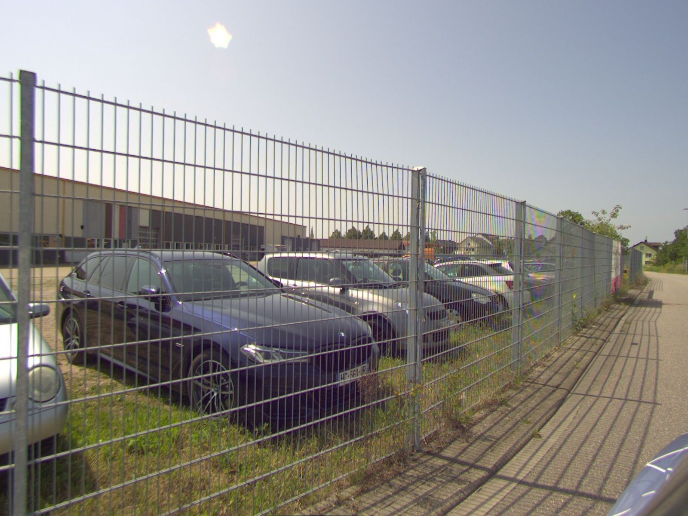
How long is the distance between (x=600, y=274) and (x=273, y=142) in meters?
11.7

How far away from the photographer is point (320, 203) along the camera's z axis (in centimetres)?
256

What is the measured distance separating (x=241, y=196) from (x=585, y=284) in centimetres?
908

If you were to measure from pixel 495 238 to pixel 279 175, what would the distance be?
2878 millimetres

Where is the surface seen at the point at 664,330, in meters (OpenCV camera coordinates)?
(6.47, 1.42, 9.09)

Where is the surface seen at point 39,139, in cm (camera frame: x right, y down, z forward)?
(-116, -43, 155)

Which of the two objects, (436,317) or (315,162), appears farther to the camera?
(436,317)

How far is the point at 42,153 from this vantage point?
1.56 meters

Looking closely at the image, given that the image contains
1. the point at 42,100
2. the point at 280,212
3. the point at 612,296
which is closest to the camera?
the point at 42,100

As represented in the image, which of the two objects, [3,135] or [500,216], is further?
[500,216]

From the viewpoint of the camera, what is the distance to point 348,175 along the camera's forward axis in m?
2.77

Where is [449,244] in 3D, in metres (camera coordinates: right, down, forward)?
(0.88, -0.11, 3.65)

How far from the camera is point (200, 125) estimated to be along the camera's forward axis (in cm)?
202

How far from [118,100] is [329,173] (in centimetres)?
129

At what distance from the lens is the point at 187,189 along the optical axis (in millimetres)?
1960

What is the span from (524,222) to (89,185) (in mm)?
49599

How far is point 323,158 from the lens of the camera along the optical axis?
250cm

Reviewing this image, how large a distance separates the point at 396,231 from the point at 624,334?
25.2 ft

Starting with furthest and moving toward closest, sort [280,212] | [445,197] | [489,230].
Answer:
[489,230] → [445,197] → [280,212]

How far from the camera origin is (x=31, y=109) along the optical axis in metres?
1.52

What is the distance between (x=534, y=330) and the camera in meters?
8.49

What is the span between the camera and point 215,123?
204 cm

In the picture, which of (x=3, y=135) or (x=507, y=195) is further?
(x=507, y=195)
